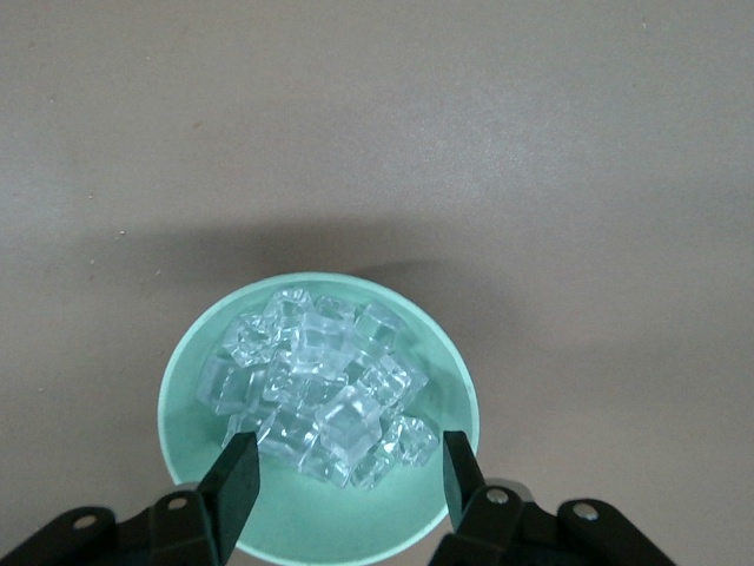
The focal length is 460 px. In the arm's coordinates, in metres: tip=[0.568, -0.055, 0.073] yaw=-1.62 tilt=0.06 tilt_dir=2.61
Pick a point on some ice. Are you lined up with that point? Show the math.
Ice: pixel (319, 382)
Going straight down, the gripper lands at: (359, 388)
Error right in the image ≈ -0.019 m
Error up in the image ≈ 0.002 m
Image right, in the arm's axes = (cos(yaw), sin(yaw)) = (cos(-1.62), sin(-1.62)) = (-0.049, -0.999)
Image up, in the arm's axes = (-sin(yaw), cos(yaw)) = (0.999, -0.049)
Move = error right · image right + error up · image up = -0.019 · (-0.049, -0.999) + 0.002 · (0.999, -0.049) = (0.003, 0.019) m
New position = tip + move = (0.568, -0.055) + (0.003, 0.019) = (0.571, -0.036) m
Distance to move = √(0.003² + 0.019²) = 0.019 m
Lined up (within 0.02 m)? 0.019 < 0.02, so yes
